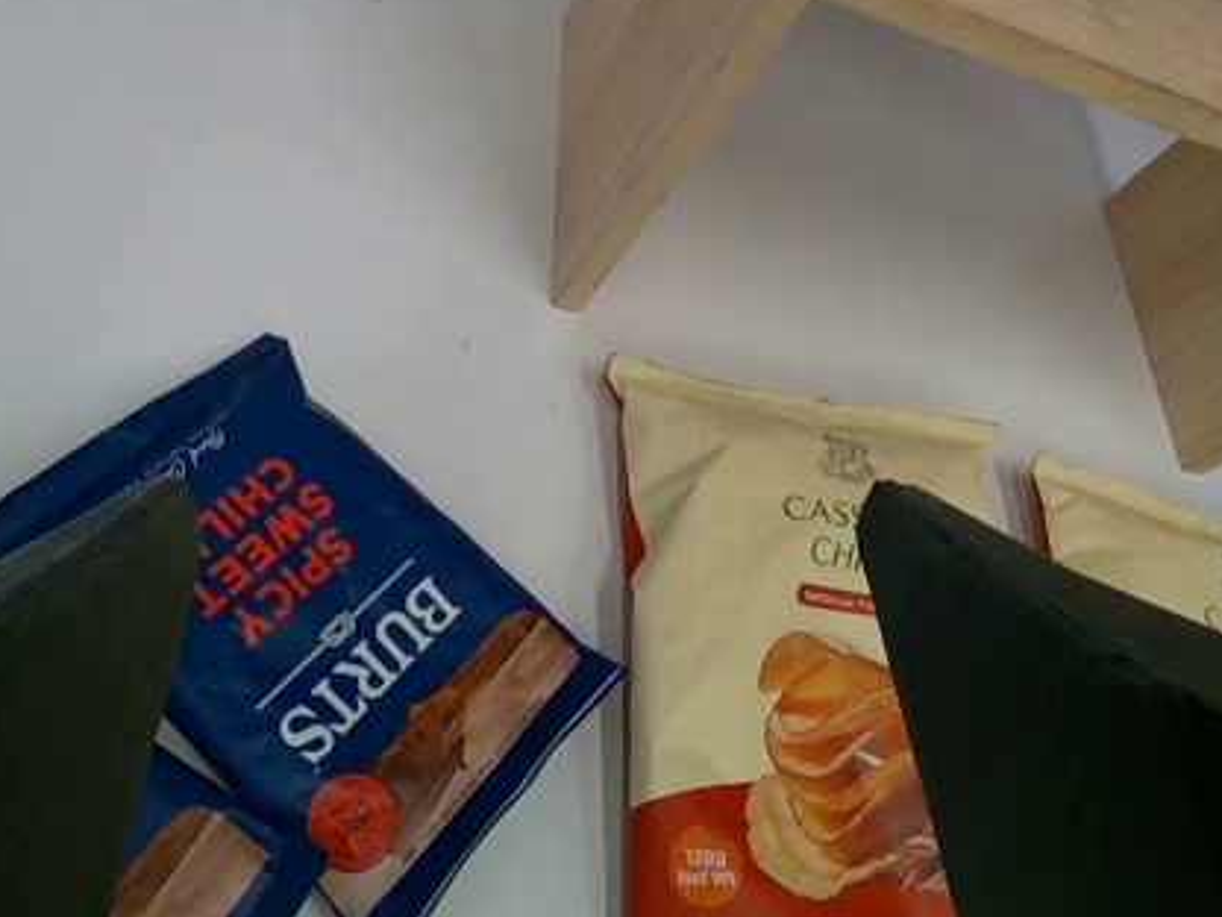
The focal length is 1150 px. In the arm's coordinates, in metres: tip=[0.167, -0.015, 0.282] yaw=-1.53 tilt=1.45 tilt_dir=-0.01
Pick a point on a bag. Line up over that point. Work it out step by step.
Bag: pixel (380, 692)
Where the gripper would land: (240, 853)
Gap right in the image ≈ 0.039 m
Gap up in the image ≈ 0.054 m
Image right, in the arm's axes = (cos(yaw), sin(yaw)) = (cos(-1.53), sin(-1.53)) = (0.041, -0.999)
Image up, in the arm's axes = (-sin(yaw), cos(yaw)) = (0.999, 0.041)
Move = gap right · image right + gap up · image up = 0.039 · (0.041, -0.999) + 0.054 · (0.999, 0.041) = (0.056, -0.037) m
New position = tip + move = (0.167, -0.015) + (0.056, -0.037) = (0.223, -0.052) m
Distance to move = √(0.056² + (-0.037)²) = 0.067 m
Lined up before the move (within 0.02 m)? 0.067 ≥ 0.02, so no
